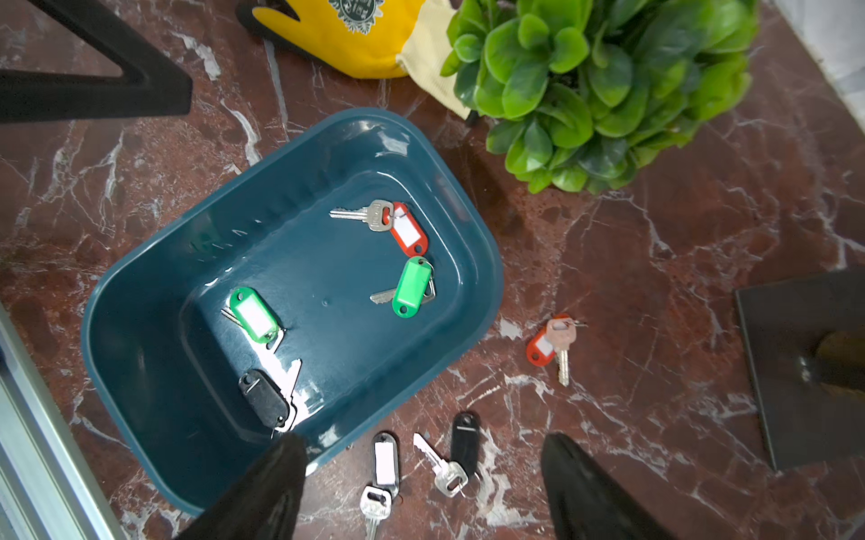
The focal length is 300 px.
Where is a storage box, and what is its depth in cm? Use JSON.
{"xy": [154, 327], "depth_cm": 22.4}
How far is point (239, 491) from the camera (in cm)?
6.9
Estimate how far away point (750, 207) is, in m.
0.268
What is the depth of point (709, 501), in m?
0.251
